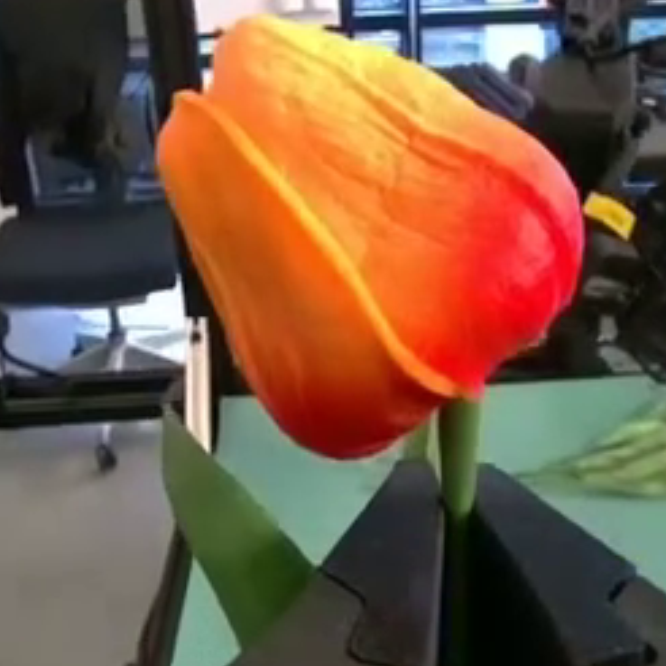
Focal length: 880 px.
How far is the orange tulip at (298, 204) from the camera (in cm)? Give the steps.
Physical size ≈ 4.2 cm
Opposite edges: (174, 112), (504, 357)
Size in pixels = √((504 - 174)² + (357 - 112)²) = 411 px
Distance from the camera = focal length × physical size / size in pixels = 880 × 4.2 / 411 = 9.0 cm
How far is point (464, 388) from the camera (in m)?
0.088
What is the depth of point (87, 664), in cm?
174.4
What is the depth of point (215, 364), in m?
0.843
